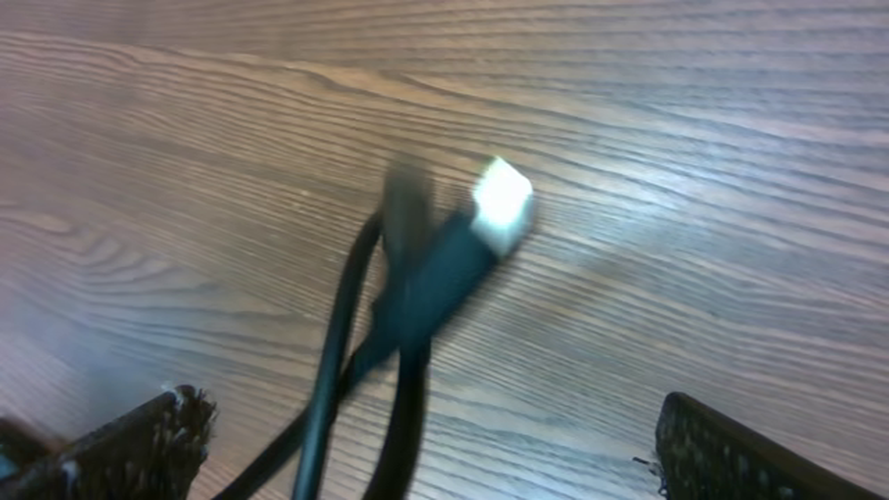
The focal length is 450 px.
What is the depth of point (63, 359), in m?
0.400
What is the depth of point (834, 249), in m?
0.190
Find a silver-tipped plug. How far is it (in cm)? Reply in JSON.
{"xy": [504, 192], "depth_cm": 24.6}
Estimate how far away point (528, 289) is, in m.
0.240
